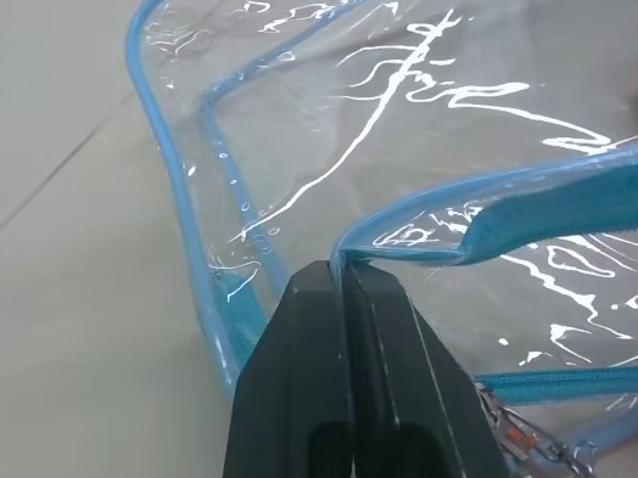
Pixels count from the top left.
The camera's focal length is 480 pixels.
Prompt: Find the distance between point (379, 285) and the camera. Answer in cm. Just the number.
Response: 7.8

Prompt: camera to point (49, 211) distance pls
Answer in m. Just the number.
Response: 0.207

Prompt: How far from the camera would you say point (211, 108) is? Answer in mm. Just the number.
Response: 209

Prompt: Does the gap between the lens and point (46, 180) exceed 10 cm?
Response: yes

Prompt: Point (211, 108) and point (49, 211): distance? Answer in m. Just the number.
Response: 0.084

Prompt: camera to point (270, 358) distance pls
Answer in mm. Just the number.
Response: 66

